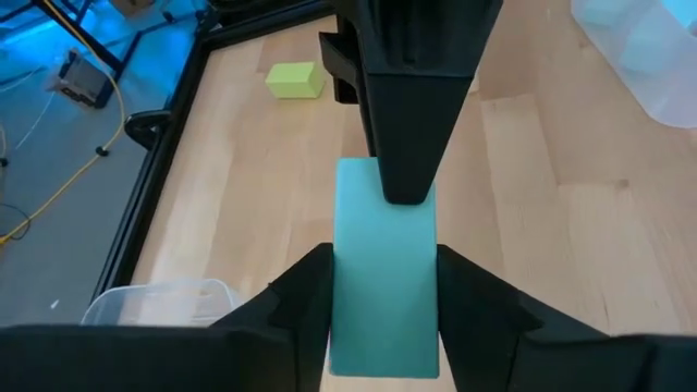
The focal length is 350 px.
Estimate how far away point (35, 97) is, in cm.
295.5
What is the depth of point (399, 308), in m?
0.10
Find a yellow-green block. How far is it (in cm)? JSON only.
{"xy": [294, 80], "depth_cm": 40.9}
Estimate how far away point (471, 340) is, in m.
0.08
